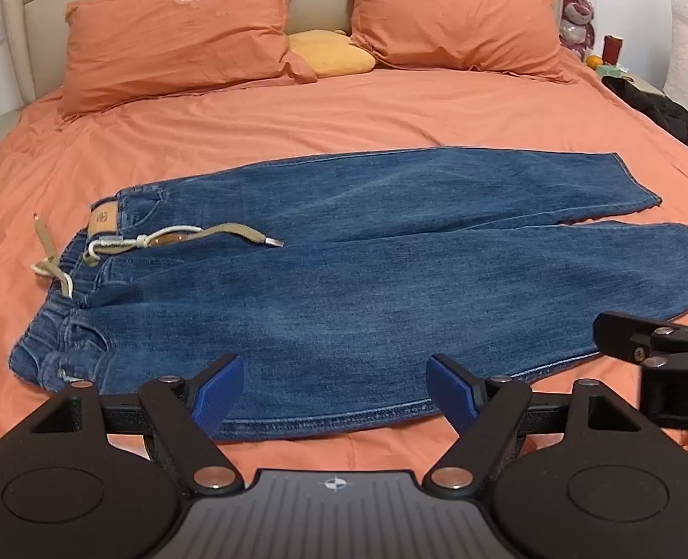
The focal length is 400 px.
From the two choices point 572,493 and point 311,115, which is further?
point 311,115

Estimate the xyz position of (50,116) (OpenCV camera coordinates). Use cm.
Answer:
(-88.6, -48.1, 89.7)

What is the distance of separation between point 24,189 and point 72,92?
0.407 meters

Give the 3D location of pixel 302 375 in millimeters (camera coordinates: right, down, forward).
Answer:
(-38, 90, 367)

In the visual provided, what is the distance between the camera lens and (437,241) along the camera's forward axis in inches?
18.11

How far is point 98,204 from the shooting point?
546 millimetres

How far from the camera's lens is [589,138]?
2.364ft

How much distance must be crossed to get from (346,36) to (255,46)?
28.0cm

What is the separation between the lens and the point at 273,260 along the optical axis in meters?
0.441

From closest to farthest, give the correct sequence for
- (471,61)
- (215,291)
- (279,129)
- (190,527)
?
1. (190,527)
2. (215,291)
3. (279,129)
4. (471,61)

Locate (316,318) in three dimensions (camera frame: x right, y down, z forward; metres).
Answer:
(-0.028, 0.040, 0.411)

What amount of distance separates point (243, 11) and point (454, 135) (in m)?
0.632

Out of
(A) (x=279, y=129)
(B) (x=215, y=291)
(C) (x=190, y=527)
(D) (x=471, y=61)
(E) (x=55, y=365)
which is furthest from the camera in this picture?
(D) (x=471, y=61)

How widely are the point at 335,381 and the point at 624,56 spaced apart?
192.3cm

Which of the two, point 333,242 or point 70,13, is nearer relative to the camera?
point 333,242

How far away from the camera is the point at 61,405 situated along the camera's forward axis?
0.246ft

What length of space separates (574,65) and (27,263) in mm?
1582

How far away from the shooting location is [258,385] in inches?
14.17

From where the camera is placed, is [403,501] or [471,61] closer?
[403,501]

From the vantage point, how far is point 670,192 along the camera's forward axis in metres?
0.594

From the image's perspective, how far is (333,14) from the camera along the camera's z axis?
1025 millimetres

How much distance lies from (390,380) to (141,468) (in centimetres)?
32.7

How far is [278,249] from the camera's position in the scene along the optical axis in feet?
1.490
